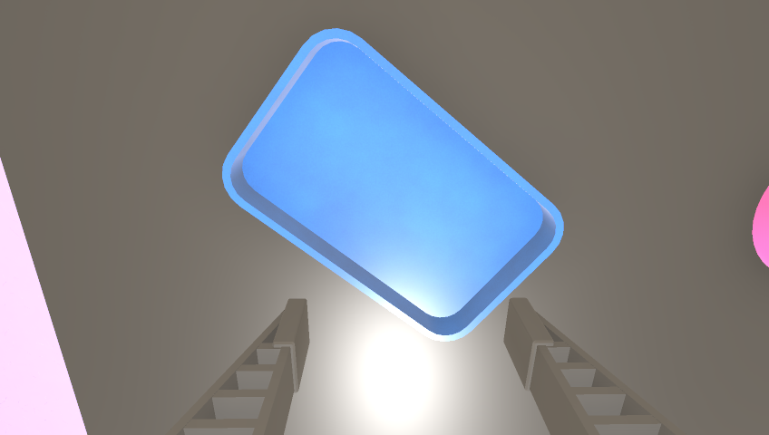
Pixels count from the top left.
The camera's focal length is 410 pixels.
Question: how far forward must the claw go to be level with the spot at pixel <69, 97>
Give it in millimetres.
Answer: 127

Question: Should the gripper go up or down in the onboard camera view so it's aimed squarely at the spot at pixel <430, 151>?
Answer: up

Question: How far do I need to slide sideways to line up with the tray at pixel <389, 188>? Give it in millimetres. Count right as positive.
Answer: -2

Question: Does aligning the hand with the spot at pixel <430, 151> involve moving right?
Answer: yes

